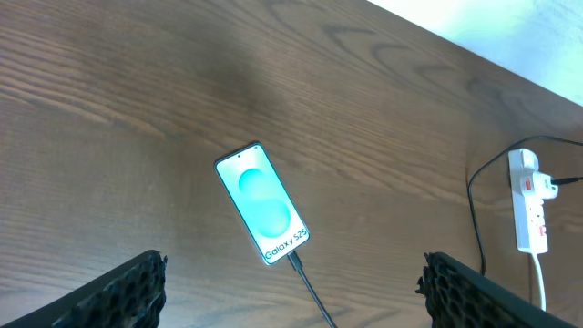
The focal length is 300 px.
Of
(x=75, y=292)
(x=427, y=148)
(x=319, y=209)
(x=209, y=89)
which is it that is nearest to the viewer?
(x=75, y=292)

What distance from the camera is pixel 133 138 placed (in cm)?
34.6

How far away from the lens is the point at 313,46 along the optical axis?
1.572 ft

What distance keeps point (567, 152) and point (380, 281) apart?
2.116 ft

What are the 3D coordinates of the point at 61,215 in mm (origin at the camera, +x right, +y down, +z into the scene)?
(-241, 53, 304)

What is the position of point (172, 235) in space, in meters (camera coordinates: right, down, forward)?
(-0.140, 0.082, 0.340)

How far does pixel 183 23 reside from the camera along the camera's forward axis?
1.315 ft

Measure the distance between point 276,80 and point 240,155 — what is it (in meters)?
0.132

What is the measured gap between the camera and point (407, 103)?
535mm

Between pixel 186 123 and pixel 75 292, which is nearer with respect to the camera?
pixel 75 292

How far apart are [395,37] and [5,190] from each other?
2.009 ft

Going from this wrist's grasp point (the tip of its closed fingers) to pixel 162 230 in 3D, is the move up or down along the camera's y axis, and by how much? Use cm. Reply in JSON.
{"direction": "down", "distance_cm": 4.2}

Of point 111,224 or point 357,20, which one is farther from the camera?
point 357,20

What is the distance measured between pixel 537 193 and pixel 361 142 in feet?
1.210

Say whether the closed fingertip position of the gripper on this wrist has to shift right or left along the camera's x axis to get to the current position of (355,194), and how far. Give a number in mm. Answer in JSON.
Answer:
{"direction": "right", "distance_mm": 94}

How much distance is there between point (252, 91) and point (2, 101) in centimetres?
27.3

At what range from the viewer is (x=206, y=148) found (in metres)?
0.377

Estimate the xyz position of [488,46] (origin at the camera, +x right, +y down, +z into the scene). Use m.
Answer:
(0.420, -0.253, 0.632)

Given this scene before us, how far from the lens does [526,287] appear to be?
0.554m

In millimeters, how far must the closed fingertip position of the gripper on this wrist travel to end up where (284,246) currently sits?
295

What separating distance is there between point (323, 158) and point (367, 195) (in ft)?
0.297

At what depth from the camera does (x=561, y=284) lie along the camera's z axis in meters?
0.596

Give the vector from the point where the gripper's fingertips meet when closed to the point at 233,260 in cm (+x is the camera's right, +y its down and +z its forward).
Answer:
(-7.3, 8.3, 26.5)

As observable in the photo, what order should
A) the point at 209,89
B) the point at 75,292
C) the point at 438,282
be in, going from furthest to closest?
1. the point at 209,89
2. the point at 438,282
3. the point at 75,292

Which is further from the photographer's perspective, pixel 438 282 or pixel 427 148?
pixel 427 148

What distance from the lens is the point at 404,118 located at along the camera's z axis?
1.718 ft

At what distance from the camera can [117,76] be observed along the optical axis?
35.4 centimetres
